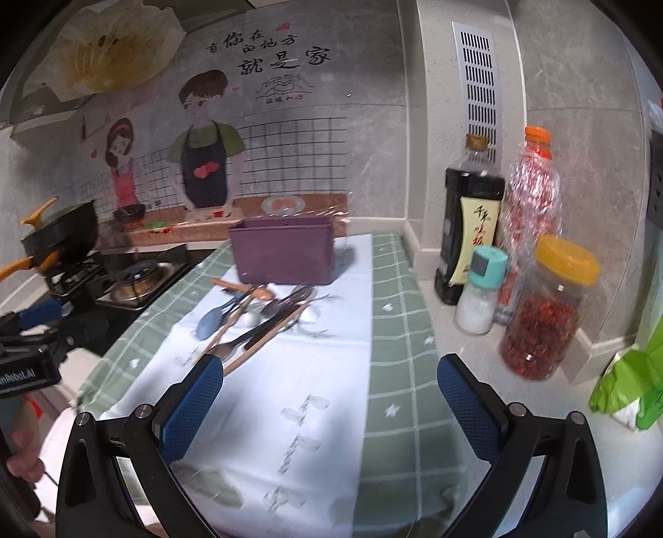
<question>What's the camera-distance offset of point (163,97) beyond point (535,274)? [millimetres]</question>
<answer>around 272 mm</answer>
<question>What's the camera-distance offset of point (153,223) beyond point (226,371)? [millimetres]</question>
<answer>around 429 mm</answer>
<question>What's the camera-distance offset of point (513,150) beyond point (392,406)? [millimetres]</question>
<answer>around 98 mm</answer>
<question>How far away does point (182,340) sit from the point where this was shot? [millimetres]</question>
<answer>around 326 mm</answer>
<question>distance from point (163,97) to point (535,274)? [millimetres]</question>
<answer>around 957 mm</answer>
